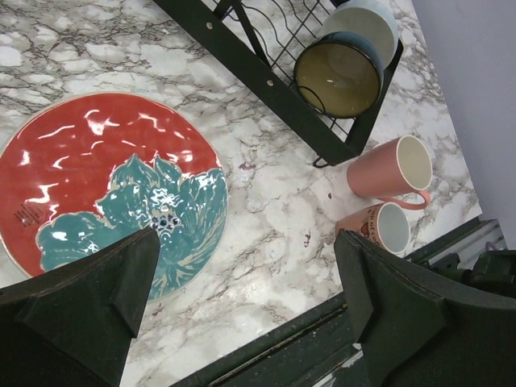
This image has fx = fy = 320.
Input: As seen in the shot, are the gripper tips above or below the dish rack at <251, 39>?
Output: below
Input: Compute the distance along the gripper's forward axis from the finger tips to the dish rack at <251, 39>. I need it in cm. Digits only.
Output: 28.8
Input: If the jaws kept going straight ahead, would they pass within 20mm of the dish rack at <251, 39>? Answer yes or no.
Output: no
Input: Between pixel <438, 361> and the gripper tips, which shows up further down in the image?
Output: pixel <438, 361>
